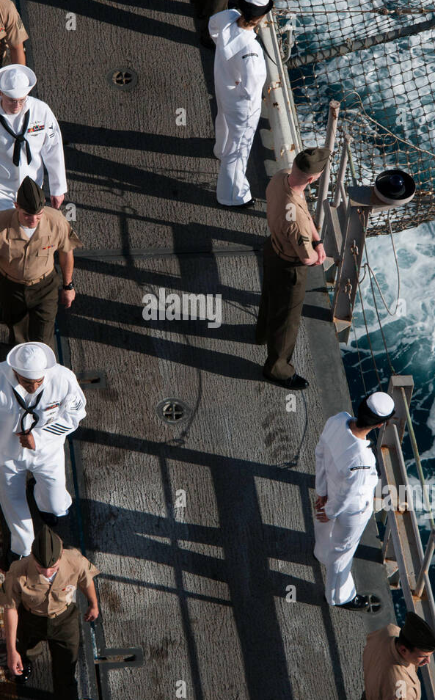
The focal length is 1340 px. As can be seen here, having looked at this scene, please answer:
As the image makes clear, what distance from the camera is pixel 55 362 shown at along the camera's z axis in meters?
10.6

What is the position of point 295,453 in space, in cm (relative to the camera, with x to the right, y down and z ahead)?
(71, 93, 1215)

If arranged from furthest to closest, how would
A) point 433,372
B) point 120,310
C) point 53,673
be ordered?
point 433,372, point 120,310, point 53,673

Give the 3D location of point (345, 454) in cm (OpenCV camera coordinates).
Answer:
(101, 82, 1059)

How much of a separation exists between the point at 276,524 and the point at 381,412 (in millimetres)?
1933

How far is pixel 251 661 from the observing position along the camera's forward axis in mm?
11175

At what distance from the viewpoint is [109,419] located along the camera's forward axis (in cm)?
1218

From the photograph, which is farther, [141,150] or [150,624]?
[141,150]

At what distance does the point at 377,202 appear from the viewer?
38.1 ft

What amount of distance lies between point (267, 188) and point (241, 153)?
114 cm

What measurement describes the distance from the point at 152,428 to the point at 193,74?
14.0 ft

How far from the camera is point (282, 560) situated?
459 inches

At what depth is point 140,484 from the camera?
39.0 ft

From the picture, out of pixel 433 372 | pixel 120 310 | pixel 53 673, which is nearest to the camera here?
pixel 53 673

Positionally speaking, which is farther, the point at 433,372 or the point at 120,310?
the point at 433,372

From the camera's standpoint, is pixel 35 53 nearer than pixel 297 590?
No

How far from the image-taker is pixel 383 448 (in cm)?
1181

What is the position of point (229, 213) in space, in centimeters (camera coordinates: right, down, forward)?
(12, -137, 1345)

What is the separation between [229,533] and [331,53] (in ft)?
36.3

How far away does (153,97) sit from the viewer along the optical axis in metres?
14.1

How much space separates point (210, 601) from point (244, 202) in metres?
4.16

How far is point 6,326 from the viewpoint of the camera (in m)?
12.6

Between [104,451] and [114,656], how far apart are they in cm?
188
